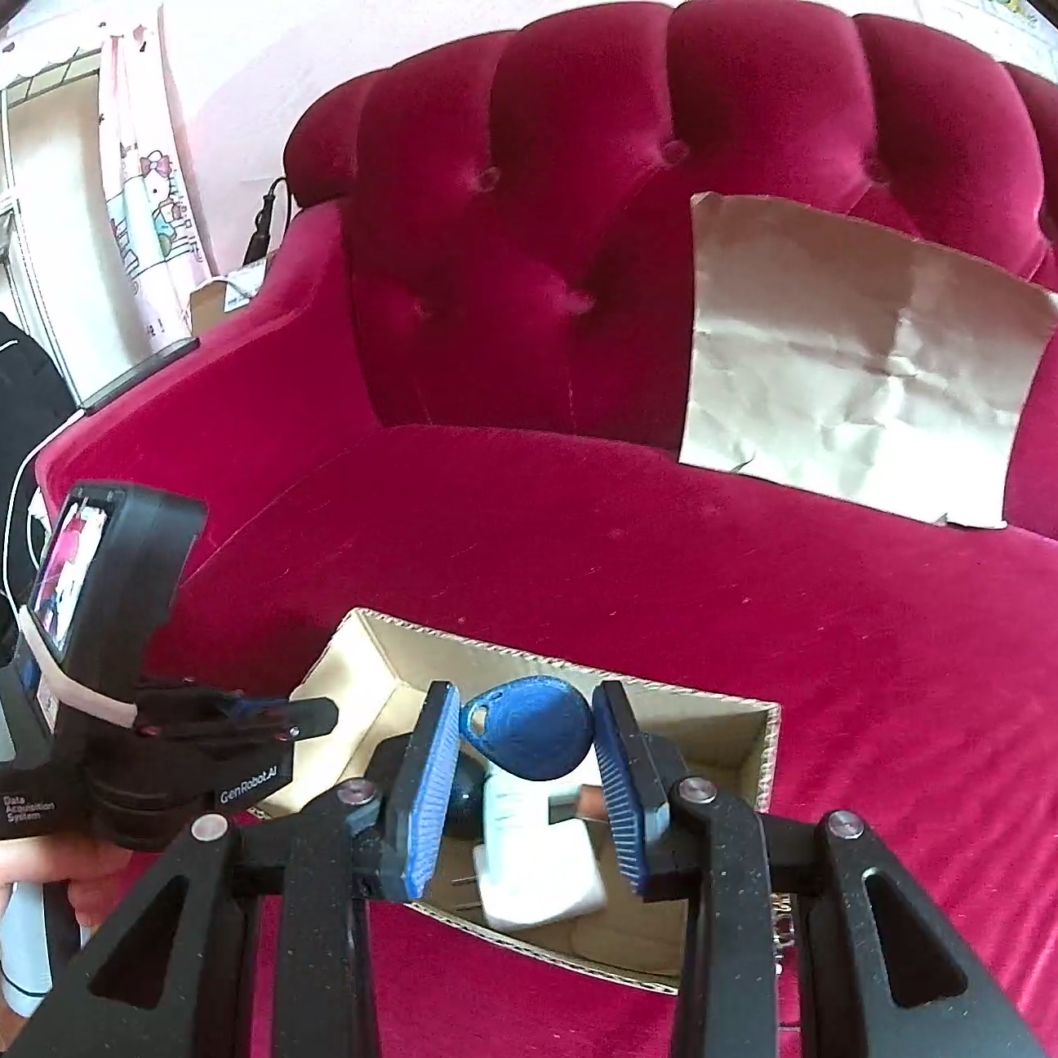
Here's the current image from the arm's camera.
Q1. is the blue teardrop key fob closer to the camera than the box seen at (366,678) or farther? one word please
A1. Closer.

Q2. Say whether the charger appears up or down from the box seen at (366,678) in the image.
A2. Down.

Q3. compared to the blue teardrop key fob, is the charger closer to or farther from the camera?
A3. Farther.

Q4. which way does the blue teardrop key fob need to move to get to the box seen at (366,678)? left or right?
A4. Left.

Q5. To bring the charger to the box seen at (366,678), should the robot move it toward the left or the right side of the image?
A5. Left.

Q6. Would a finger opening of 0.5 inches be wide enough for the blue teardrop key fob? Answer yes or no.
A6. No.

